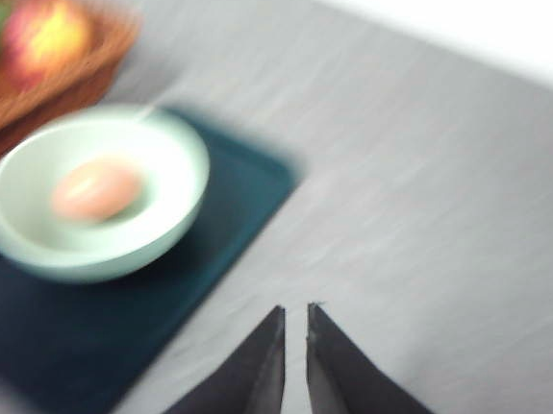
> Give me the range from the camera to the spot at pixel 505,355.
29.6 cm
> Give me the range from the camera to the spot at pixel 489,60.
54.5 cm
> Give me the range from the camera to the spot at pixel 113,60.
40.4 cm
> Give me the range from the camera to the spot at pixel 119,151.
34.2 cm
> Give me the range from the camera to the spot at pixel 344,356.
9.1 cm
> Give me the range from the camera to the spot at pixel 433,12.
59.0 cm
